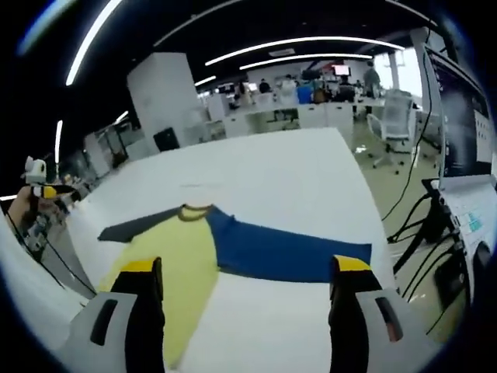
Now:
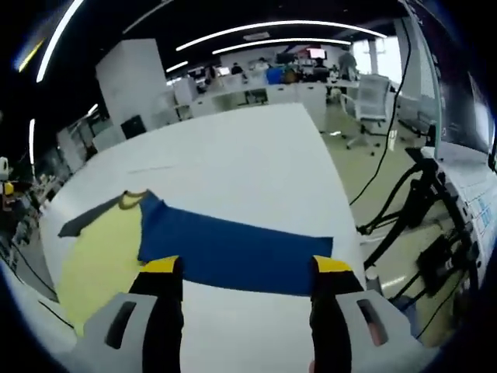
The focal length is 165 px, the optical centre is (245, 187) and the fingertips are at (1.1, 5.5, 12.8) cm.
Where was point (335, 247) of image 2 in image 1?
[371, 251]
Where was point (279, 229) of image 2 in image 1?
[328, 238]
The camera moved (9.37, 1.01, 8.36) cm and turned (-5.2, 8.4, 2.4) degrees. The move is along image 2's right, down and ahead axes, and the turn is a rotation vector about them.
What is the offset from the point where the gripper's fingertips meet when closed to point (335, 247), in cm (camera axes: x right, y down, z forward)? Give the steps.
Same point in image 1: (371, 251)
Lens distortion: too large to triangulate
Depth ≈ 19.5 cm
Right of the camera ≈ 12.4 cm
Down from the camera ≈ 8.5 cm
From the fingertips = (right, down, depth) - fingertips = (12.4, 8.5, 19.5) - (1.1, 5.5, 12.8) = (11.3, 3.0, 6.7) cm
Between the fingers? no
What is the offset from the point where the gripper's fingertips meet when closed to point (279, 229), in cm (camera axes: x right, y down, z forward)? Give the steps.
Same point in image 1: (328, 238)
Lens distortion: too large to triangulate
Depth ≈ 24.3 cm
Right of the camera ≈ 5.1 cm
Down from the camera ≈ 6.5 cm
From the fingertips = (right, down, depth) - fingertips = (5.1, 6.5, 24.3) - (1.1, 5.5, 12.8) = (4.0, 1.0, 11.5) cm
Between the fingers? no
